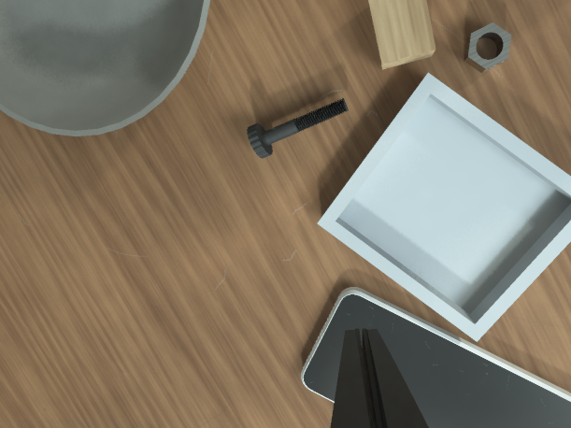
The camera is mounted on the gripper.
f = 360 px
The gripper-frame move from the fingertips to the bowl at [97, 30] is 0.14 m left, 0.10 m up and 0.15 m forward.
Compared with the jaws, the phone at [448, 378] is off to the right.
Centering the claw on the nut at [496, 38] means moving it 0.08 m right and 0.09 m up.
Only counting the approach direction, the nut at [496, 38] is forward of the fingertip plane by 0.10 m.
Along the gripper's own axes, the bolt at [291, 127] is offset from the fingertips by 0.03 m left, 0.05 m up and 0.10 m forward.
